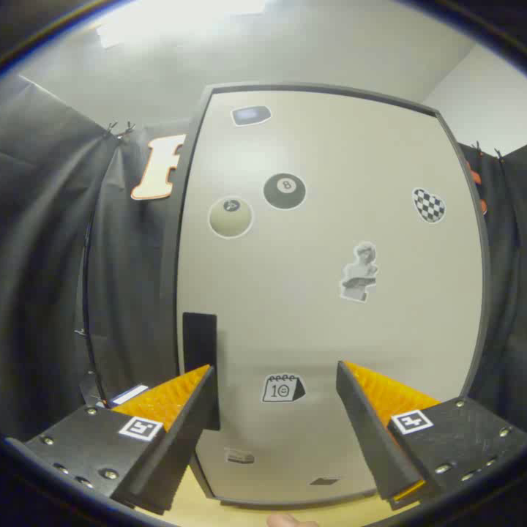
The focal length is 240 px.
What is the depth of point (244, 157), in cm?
18.9
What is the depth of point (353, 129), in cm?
19.1
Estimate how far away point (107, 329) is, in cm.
48.2
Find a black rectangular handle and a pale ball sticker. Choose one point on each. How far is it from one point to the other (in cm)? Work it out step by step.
Black rectangular handle: pixel (200, 344), depth ≈ 16.0 cm
Pale ball sticker: pixel (230, 217), depth ≈ 18.5 cm
Difference in the image plane ≈ 11.1 cm
Depth difference = 18.5 - 16.0 = 2.5 cm
Straight-line distance = sqrt(difference in the image plane^2 + depth difference^2) = sqrt(11.1^2 + 2.5^2) = 11.4 cm
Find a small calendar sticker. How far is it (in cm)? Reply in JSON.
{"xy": [282, 389], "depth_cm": 17.2}
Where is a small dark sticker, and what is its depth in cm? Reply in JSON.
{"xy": [251, 116], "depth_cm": 19.4}
